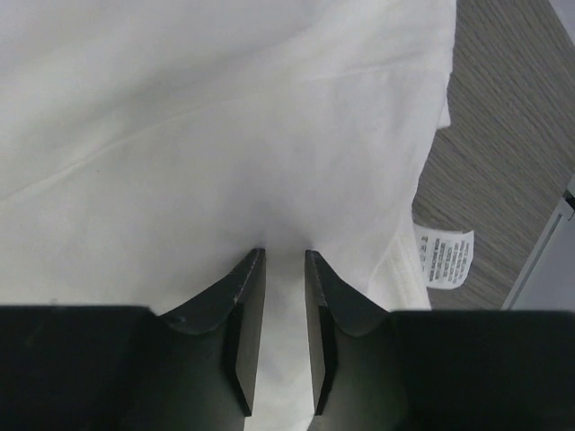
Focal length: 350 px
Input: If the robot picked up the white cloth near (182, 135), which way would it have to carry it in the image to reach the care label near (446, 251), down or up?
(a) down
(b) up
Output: (a)
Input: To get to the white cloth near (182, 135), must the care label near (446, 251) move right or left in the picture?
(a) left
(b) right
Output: (a)
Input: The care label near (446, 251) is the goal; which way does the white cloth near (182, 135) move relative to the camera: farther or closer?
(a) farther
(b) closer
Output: (a)
